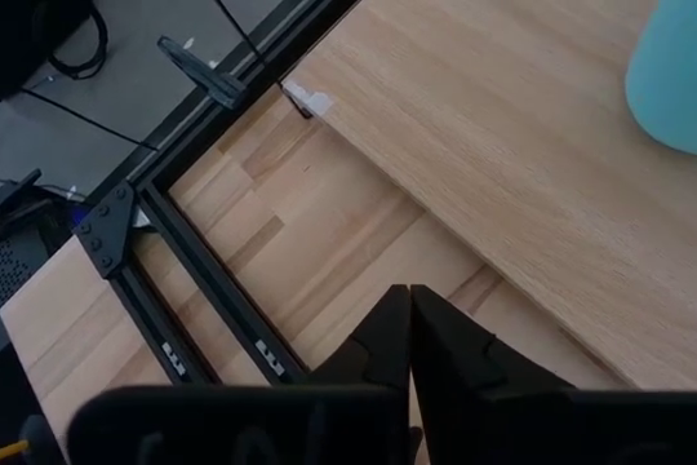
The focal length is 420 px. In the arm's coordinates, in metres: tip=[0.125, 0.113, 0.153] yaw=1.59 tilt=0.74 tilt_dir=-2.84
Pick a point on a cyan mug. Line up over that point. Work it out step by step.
Cyan mug: pixel (692, 34)
Where the gripper would land: (449, 350)
Gap right in the image ≈ 0.109 m
Gap up in the image ≈ 0.111 m
Image right, in the arm's axes = (cos(yaw), sin(yaw)) = (cos(1.59), sin(1.59)) = (-0.019, 1.000)
Image up, in the arm's axes = (-sin(yaw), cos(yaw)) = (-1.000, -0.019)
Move = gap right · image right + gap up · image up = 0.109 · (-0.019, 1.000) + 0.111 · (-1.000, -0.019) = (-0.113, 0.107) m
New position = tip + move = (0.125, 0.113) + (-0.113, 0.107) = (0.012, 0.220) m
Distance to move = √((-0.113)² + 0.107²) = 0.156 m
Lined up before the move (within 0.02 m)? 0.156 ≥ 0.02, so no
